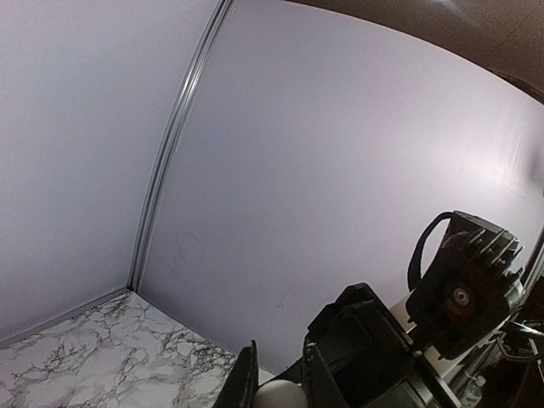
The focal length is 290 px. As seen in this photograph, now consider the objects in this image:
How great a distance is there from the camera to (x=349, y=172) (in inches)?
25.10

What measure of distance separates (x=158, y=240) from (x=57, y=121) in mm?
468

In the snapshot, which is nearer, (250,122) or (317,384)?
(317,384)

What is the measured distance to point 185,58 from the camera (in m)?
0.67

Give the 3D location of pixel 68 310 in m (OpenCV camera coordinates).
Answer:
(-0.542, 0.262, 0.577)

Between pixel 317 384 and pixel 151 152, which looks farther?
pixel 151 152

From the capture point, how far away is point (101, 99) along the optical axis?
1.611 feet

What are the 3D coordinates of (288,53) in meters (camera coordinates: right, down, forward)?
(0.028, -0.389, 0.648)

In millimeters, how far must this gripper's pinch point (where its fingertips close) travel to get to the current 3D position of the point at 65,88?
570

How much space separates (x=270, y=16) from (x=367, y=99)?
348 mm

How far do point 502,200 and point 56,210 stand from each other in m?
1.00

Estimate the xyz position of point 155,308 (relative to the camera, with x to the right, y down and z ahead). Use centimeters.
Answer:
(-35.9, 29.1, 76.3)

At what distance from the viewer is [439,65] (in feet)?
1.81

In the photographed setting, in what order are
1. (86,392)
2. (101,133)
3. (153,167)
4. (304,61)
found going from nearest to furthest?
(86,392) → (101,133) → (304,61) → (153,167)

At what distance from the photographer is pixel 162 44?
574 mm

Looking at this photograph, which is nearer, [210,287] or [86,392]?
[86,392]

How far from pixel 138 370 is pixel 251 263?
38.6cm

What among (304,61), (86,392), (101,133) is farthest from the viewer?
(304,61)

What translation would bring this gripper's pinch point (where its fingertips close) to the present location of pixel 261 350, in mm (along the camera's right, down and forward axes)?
(-46, 342, 647)

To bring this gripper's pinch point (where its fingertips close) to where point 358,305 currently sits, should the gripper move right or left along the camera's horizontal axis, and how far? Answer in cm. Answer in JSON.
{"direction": "right", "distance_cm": 4.3}

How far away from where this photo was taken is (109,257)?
694 mm

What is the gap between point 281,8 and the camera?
2.094 feet

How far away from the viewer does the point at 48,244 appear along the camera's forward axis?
1.588 feet

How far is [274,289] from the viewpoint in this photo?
0.71m

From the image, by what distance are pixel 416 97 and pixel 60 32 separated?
2.427 ft

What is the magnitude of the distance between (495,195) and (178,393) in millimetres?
846

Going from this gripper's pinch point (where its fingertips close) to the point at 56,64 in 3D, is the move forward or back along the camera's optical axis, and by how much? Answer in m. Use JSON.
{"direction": "forward", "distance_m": 0.264}
